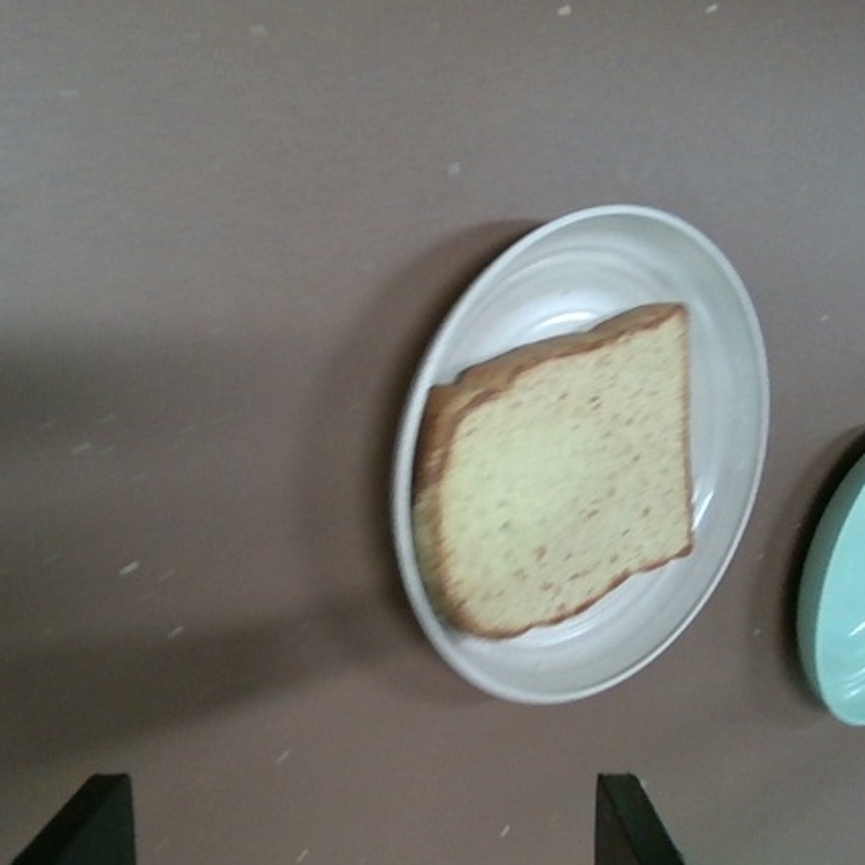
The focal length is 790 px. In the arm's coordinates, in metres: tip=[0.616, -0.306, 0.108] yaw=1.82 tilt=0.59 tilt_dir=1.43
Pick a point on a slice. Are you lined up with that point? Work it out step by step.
Slice: pixel (552, 463)
Where the gripper would land: (197, 594)
Error right in the picture: about 0.135 m
Error up in the picture: about 0.029 m
Picture right, in the arm's axes = (cos(yaw), sin(yaw)) = (cos(1.82), sin(1.82)) = (-0.247, 0.969)
Picture up, in the arm's axes = (-sin(yaw), cos(yaw)) = (-0.969, -0.247)
Move = error right * picture right + error up * picture up = 0.135 * (-0.247, 0.969) + 0.029 * (-0.969, -0.247) = (-0.061, 0.124) m
Target = tip + move = (0.616, -0.306) + (-0.061, 0.124) = (0.555, -0.182) m
Distance to move = sqrt((-0.061)^2 + 0.124^2) = 0.138 m
Lined up (within 0.02 m)? 0.138 >= 0.02, so no
